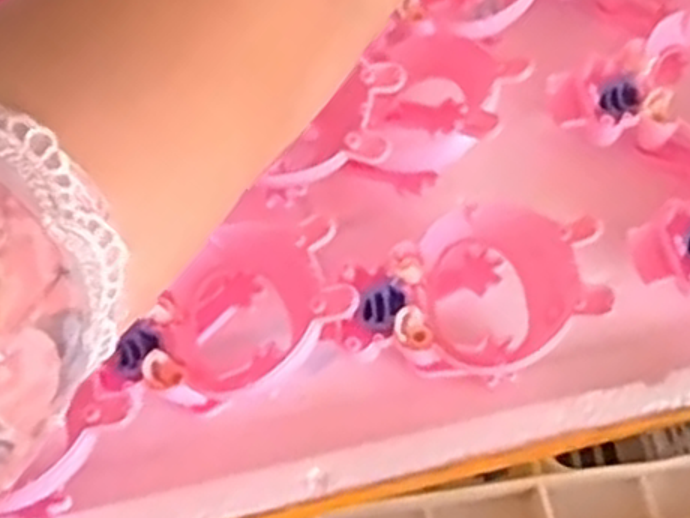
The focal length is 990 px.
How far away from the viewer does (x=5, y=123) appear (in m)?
0.192

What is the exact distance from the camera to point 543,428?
13.18 inches

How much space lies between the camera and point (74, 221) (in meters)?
0.194

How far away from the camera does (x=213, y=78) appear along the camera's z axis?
236 millimetres

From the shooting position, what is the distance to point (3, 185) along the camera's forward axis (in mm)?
185

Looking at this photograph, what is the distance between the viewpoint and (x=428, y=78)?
389 millimetres

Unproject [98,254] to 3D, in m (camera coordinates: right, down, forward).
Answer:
(-0.050, -0.001, 0.200)

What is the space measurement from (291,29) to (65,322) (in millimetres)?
102

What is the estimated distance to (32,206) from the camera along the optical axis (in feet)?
0.615

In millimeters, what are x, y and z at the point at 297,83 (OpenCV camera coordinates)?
(-12, -46, 263)

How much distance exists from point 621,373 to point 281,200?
5.44 inches

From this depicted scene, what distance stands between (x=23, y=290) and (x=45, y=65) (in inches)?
2.32

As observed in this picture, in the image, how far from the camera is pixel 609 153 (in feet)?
1.333

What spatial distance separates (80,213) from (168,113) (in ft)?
0.133

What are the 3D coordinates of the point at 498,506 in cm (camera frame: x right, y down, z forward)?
(5.8, 9.3, 36.9)

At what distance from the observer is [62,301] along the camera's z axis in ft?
0.627

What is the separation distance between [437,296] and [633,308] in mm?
78

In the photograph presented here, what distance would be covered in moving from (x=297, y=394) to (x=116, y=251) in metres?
0.157

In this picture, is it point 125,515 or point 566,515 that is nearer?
point 125,515
